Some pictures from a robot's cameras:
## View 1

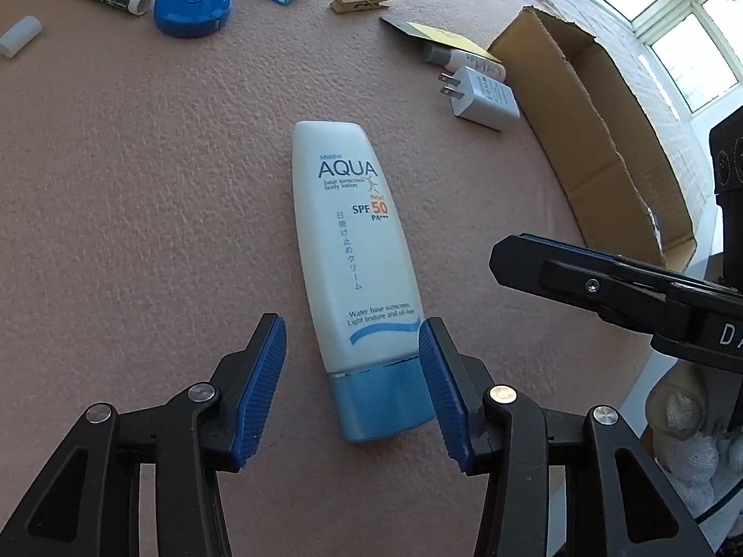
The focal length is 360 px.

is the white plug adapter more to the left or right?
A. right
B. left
A.
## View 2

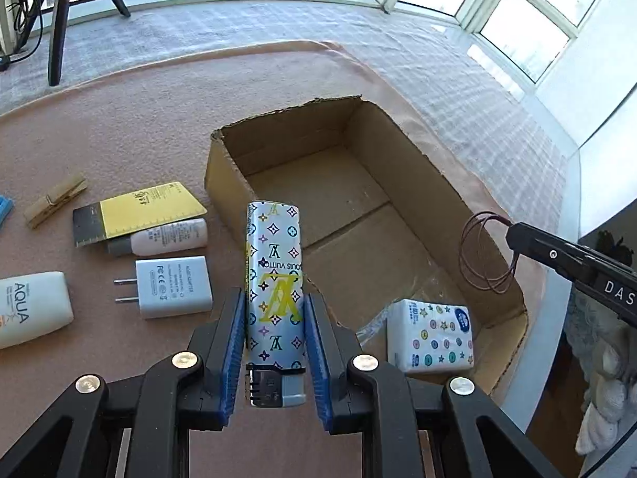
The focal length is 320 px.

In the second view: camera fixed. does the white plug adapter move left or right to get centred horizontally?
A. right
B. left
A.
